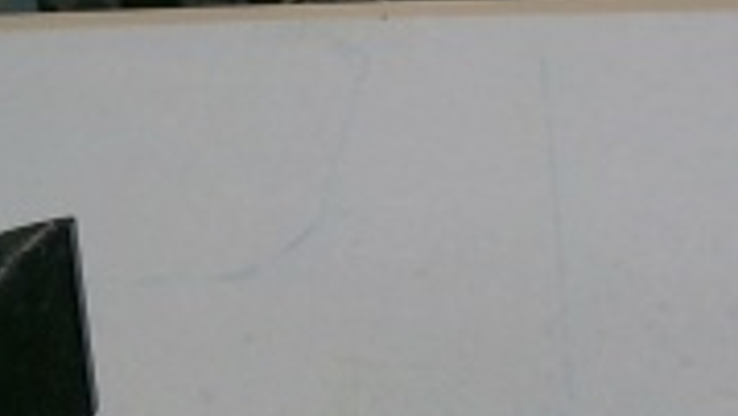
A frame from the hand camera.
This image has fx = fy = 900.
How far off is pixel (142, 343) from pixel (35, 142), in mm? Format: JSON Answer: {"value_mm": 138}
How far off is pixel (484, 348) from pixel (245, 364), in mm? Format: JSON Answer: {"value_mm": 59}
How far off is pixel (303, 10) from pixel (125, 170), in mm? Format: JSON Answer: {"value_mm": 171}
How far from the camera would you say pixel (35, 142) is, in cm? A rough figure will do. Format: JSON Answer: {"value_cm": 34}
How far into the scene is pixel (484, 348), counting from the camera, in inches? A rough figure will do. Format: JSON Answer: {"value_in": 9}
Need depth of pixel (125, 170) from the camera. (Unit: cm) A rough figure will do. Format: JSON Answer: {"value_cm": 31}
